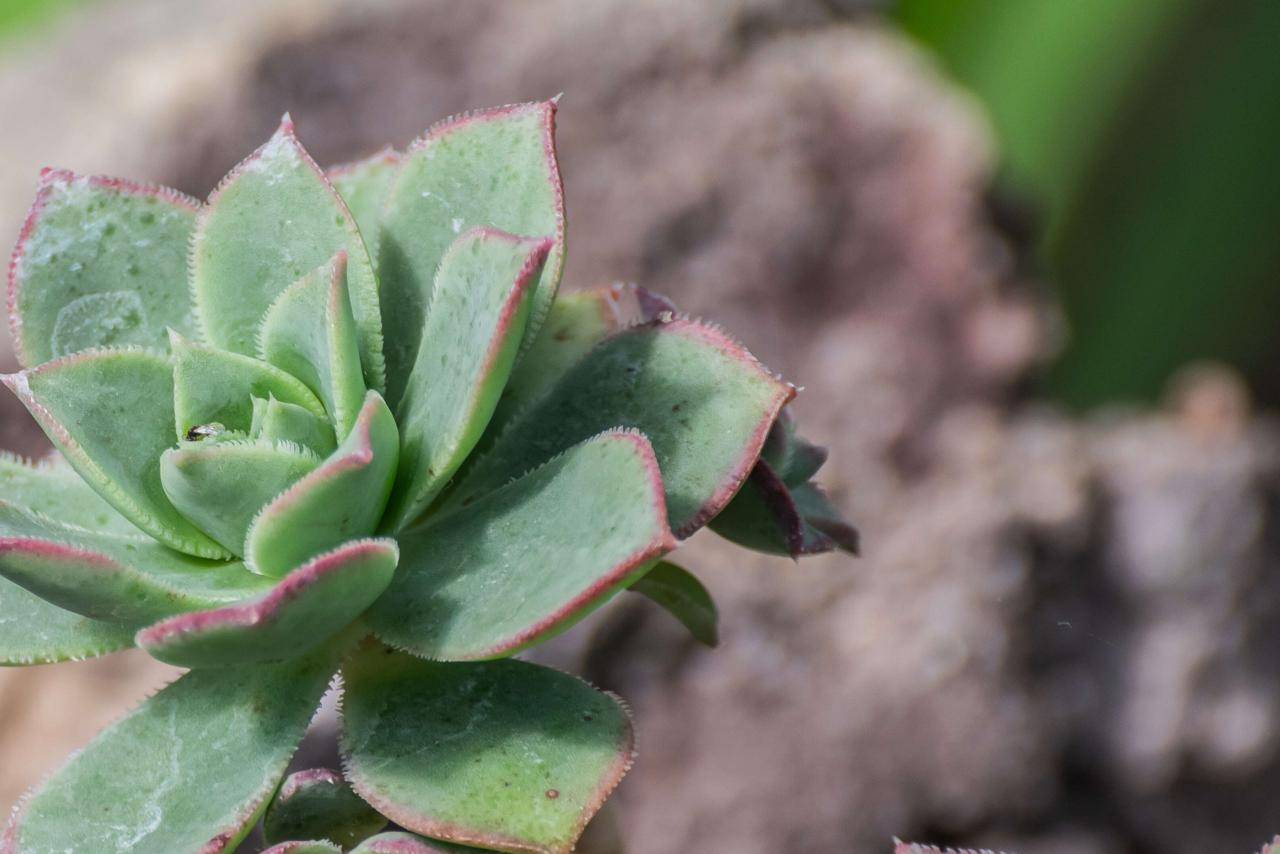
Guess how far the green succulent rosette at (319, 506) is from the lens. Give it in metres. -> about 0.202 m
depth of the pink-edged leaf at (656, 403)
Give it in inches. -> about 8.3 in
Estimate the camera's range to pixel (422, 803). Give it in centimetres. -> about 20.2 cm
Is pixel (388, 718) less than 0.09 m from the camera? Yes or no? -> no
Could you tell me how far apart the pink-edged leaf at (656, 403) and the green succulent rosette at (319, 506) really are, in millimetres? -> about 30 mm
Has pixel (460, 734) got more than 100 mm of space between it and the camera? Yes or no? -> yes
